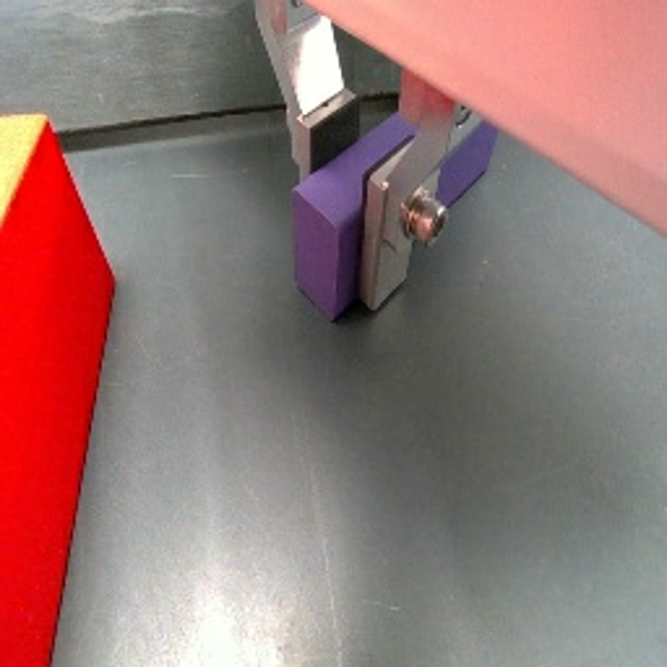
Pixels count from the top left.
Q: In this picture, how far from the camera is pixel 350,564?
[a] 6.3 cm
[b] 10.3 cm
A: [b]
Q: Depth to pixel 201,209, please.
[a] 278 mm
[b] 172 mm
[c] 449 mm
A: [b]
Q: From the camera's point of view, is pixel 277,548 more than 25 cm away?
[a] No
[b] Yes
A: [a]
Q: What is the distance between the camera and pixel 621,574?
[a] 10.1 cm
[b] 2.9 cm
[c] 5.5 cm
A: [a]
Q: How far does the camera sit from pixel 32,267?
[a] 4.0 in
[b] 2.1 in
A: [a]
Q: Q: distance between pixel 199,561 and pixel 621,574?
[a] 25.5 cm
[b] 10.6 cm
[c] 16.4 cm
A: [b]
